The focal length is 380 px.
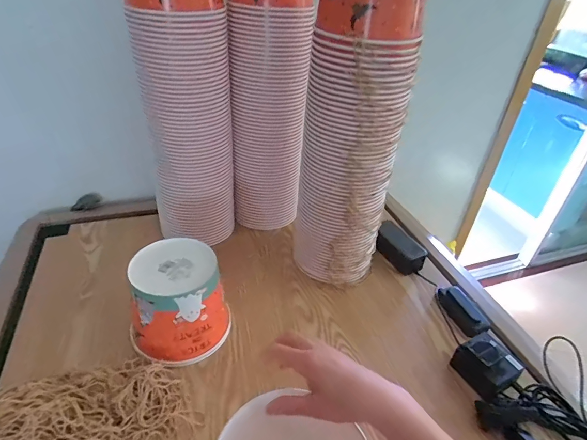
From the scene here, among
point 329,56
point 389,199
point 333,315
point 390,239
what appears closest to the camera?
point 329,56

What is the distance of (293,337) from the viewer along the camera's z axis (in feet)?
1.373

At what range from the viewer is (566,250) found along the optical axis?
2312 mm

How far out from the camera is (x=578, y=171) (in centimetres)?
204.5

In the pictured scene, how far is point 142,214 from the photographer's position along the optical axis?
0.952m

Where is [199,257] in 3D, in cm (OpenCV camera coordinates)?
(-15.0, 5.9, 60.2)

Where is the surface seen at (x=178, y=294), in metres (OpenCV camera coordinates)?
(-0.165, 0.106, 0.541)

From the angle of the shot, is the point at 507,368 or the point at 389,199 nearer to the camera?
the point at 507,368

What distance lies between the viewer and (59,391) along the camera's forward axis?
1.692ft

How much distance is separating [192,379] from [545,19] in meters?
1.497

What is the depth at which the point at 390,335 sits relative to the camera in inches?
27.63

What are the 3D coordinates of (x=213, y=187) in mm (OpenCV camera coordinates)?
(-164, -67, 775)

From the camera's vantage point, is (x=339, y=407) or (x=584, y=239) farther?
(x=584, y=239)

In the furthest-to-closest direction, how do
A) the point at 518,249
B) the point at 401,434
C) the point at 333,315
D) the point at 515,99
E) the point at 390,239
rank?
the point at 518,249 > the point at 515,99 > the point at 390,239 > the point at 333,315 > the point at 401,434

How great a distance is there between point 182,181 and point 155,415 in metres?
0.422

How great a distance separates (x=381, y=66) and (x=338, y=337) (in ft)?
1.464

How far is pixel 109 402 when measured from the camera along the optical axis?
0.514m

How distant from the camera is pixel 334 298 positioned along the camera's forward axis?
74.0 centimetres

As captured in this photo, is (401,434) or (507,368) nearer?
(401,434)

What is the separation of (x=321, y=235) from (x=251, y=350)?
0.807ft

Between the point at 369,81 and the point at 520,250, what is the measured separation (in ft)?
8.086

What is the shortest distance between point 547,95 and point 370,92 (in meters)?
2.101

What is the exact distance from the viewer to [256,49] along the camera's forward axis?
71.3cm
